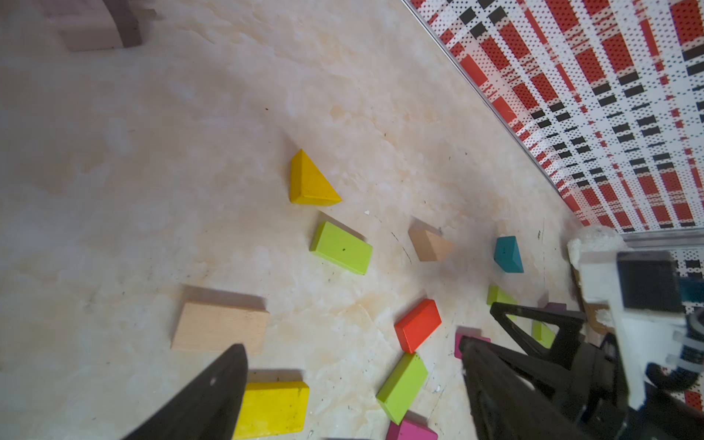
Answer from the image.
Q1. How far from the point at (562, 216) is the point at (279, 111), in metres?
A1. 0.694

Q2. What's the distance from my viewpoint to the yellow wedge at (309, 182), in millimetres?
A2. 218

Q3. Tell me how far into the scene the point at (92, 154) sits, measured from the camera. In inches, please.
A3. 6.6

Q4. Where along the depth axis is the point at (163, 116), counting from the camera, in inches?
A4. 7.6

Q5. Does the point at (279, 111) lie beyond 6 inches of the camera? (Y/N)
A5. Y

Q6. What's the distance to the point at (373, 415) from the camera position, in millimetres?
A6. 255

